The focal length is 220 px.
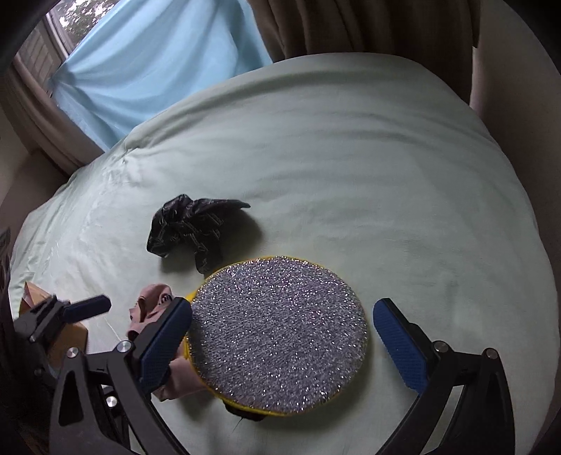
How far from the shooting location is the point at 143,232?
24.5 cm

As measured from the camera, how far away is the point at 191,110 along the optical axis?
375mm

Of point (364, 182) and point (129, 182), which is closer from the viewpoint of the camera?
point (364, 182)

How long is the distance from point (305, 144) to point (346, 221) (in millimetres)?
115

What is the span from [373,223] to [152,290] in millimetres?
193

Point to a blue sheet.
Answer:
(157, 58)

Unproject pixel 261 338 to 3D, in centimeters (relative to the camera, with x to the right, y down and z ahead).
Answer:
(-1.1, 5.3, 10.4)

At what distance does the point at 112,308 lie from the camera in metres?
0.20

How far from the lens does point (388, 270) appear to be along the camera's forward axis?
5.32 inches

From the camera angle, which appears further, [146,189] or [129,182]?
[129,182]

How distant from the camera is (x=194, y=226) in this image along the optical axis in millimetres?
174

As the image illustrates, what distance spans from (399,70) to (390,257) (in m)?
0.34

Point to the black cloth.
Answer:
[189,227]

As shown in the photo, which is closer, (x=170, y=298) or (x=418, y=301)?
(x=418, y=301)

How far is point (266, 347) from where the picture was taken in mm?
101

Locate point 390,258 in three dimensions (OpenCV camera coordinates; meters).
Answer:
(0.077, 0.015, 0.139)

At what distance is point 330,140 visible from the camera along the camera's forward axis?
21.9 cm

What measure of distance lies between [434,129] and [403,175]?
0.10 meters

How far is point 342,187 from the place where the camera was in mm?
183
